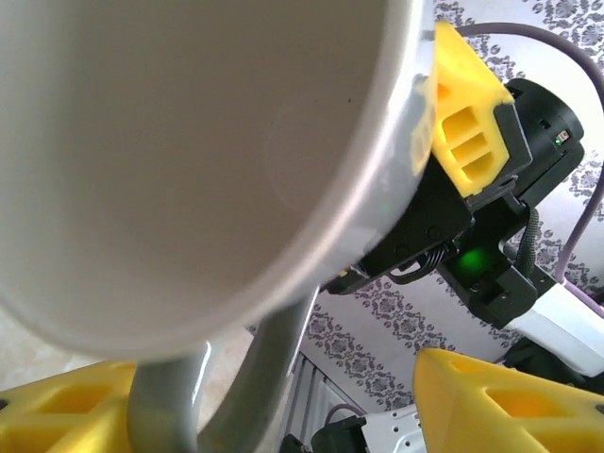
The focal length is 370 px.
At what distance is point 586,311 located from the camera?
1.105 ft

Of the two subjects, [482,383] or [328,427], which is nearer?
[482,383]

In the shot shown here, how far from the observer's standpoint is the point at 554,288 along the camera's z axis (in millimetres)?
302

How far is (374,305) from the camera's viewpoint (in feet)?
2.38

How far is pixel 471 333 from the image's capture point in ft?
2.31

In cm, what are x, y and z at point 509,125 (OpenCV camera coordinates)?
(7.1, -3.5, 12.2)

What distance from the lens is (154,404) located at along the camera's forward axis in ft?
0.20

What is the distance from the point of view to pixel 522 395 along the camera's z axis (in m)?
0.07

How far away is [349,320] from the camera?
2.427ft

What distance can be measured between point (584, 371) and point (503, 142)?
0.38 metres

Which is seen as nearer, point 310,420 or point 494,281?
point 494,281

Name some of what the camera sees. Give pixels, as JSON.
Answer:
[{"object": "handle", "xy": [250, 377]}]

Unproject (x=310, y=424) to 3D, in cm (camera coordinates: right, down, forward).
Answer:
(2.4, 33.0, 62.6)

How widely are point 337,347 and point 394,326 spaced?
0.12 m

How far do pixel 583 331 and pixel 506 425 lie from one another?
0.38 m

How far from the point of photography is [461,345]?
0.71 metres

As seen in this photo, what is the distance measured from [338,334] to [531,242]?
0.53 meters

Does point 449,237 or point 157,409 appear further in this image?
point 449,237
